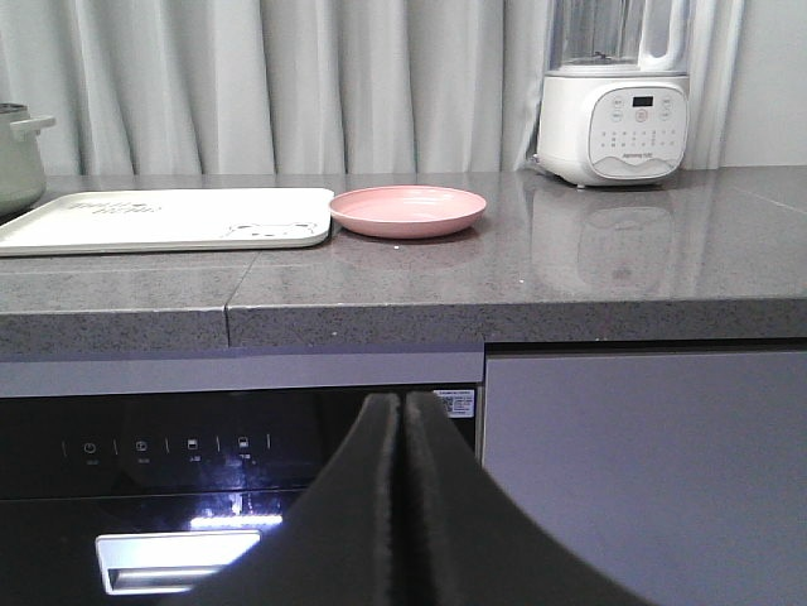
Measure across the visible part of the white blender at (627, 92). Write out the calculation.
Real size ≈ 21.1 cm
Endpoints: (544, 91), (686, 94)
Size in pixels = sqrt((686 - 544)^2 + (94 - 91)^2) = 142 px
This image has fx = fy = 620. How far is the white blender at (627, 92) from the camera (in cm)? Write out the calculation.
Distance = focal length * real size / size in pixels = 620 * 21.1 / 142 = 92.1 cm
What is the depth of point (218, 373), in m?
0.572
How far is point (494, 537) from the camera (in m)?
0.072
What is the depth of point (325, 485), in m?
0.084
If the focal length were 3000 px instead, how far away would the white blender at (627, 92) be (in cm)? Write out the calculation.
Distance = focal length * real size / size in pixels = 3000 * 21.1 / 142 = 445.8 cm
